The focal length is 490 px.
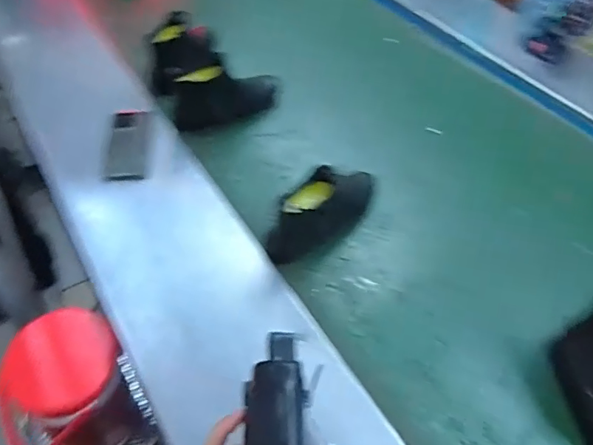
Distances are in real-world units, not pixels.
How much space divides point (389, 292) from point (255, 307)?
0.709 ft

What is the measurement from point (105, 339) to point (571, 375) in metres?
0.61

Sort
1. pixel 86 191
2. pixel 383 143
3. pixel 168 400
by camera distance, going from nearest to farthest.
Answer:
pixel 168 400, pixel 86 191, pixel 383 143

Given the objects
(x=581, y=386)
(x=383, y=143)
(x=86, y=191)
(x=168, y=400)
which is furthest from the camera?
(x=383, y=143)

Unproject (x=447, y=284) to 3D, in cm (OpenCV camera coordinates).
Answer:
(23.1, 9.4, 79.0)

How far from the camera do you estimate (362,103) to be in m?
1.09

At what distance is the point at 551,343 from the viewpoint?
73.3 cm

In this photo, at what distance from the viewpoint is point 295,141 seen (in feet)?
3.25

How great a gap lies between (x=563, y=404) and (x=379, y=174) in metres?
0.45

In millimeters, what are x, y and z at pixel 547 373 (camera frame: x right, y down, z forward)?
(334, 202, 708)

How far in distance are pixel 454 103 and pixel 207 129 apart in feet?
1.73

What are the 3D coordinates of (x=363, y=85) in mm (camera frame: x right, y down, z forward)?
(152, -317, 1132)

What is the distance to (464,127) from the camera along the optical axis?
1.02 metres

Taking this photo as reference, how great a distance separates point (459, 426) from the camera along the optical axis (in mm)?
645

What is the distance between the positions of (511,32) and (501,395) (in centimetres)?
112.1

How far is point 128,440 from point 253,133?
61.2 cm

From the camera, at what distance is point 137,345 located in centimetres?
60.8

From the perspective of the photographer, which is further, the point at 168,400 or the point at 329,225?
the point at 329,225

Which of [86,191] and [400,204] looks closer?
[86,191]

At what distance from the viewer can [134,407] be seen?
78.9 centimetres

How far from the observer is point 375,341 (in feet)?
2.29

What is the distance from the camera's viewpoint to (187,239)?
72.1 cm

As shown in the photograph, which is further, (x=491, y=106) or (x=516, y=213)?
(x=491, y=106)
